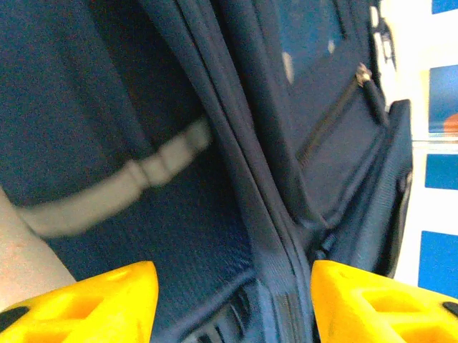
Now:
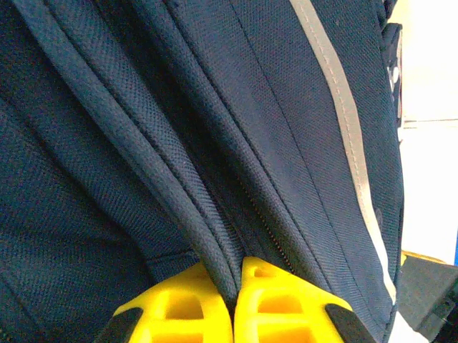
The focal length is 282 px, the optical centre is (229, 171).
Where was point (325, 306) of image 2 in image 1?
on the gripper
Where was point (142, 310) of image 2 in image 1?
on the gripper
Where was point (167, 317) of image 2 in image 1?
on the gripper
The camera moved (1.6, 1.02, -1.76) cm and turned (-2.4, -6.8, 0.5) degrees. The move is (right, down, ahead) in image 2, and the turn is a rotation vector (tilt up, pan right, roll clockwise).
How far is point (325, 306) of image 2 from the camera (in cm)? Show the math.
Same point in image 1: it moves with the camera, so can't triangulate
Depth ≈ 6.2 cm
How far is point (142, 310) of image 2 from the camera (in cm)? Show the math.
Same point in image 1: it moves with the camera, so can't triangulate
Depth ≈ 6.2 cm
